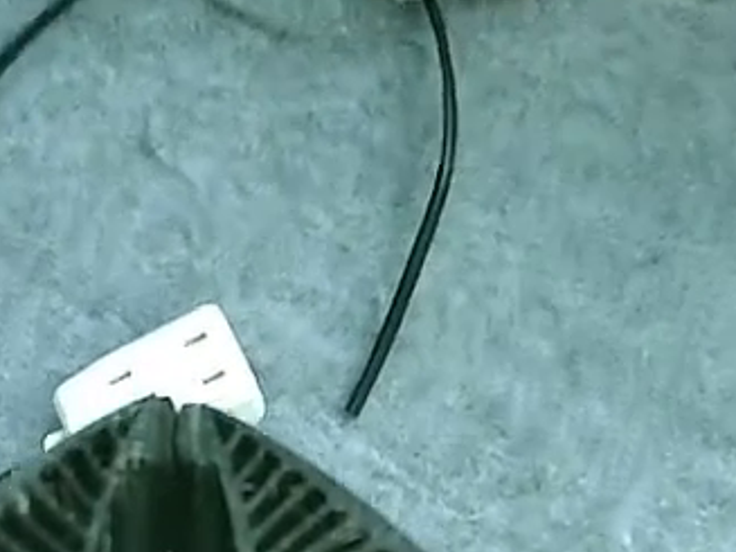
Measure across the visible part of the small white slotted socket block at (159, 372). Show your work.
Physical span ≈ 4.9 cm
Opposite edges: (58, 385), (248, 362)
Apparent span = sqrt((248 - 58)^2 + (385 - 362)^2) = 191 px
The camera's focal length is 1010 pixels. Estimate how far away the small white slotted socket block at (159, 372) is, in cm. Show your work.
Distance from the camera = focal length * physical span / apparent span = 1010 * 4.9 / 191 = 25.9 cm
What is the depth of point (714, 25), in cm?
31.2
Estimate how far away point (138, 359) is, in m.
0.26
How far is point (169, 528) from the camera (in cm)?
10.8
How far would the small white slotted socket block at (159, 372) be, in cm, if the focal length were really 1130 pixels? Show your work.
Distance from the camera = focal length * physical span / apparent span = 1130 * 4.9 / 191 = 29.0 cm
